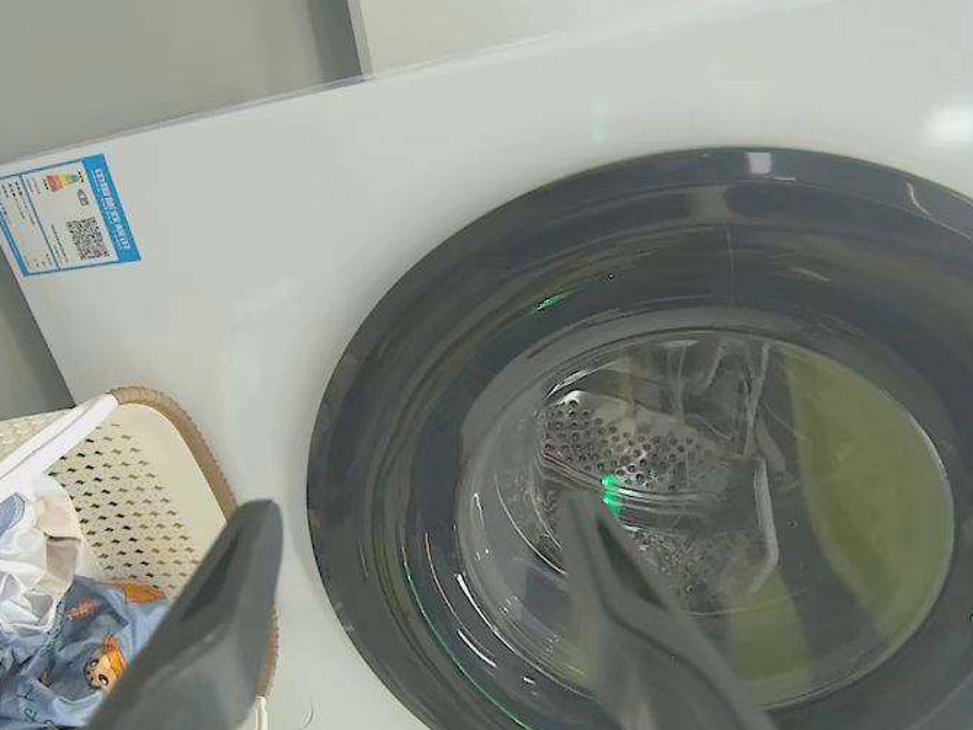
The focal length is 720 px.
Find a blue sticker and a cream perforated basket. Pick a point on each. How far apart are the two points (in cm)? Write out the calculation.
Blue sticker: pixel (57, 205), depth ~ 46.2 cm
Cream perforated basket: pixel (121, 448), depth ~ 50.1 cm
Offset across the image ~ 16.2 cm
Depth offset = 50.1 - 46.2 = 3.9 cm
Straight-line distance = sqrt(offset across the image**2 + depth offset**2) = sqrt(16.2**2 + 3.9**2) = 16.7 cm
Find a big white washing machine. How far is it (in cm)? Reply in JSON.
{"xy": [826, 266], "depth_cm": 35.1}
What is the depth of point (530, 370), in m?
0.433
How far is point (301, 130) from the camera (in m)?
0.399
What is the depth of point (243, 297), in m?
0.457
